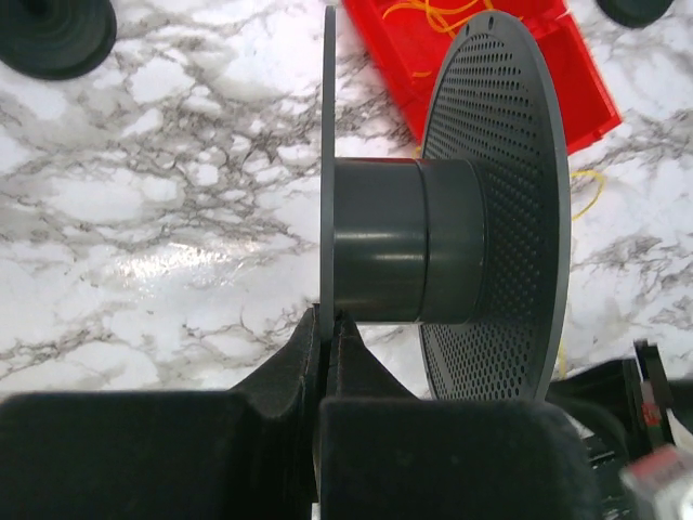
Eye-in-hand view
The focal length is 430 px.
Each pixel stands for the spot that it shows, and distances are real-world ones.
The estimated distance from the spot at <419, 86> to the spot at <658, 157> is 13.4 inches.
Between the spot at <49, 328> and the spot at <484, 373>, the one that comes first in depth is the spot at <484, 373>.
Judging by eye, the spot at <658, 157> is 20.4 inches from the camera.
The camera is separated from the spot at <365, 138> by 17.3 inches.
From the viewpoint of this photo, the spot at <419, 86> is 15.7 inches away.
